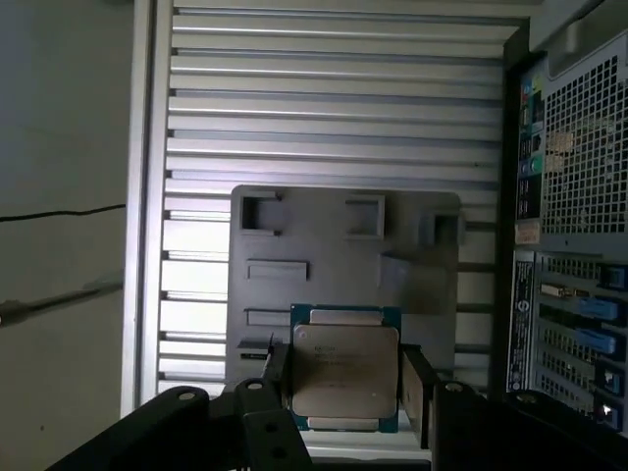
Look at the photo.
**Between the slatted table at (334, 117) and the cpu at (345, 365), what's the distance (inches)? Number only.**
10.9

**How far is the slatted table at (334, 117) from where the picture was taken (inches)? Number only.**
14.7

**If you measured straight from the surface at (198, 380) to the surface at (576, 161) with a ruler, what would you get (inches)? Number only.**
14.7

**Need depth of the cpu at (345, 365) from the camera. Answer in inches. Number only.**
6.2

**Distance from the surface at (367, 249) to the surface at (422, 156) (inches)? Number only.**
4.1

**Give the depth of the surface at (198, 380) relative to the camera. Answer in inches. Number only.**
14.9

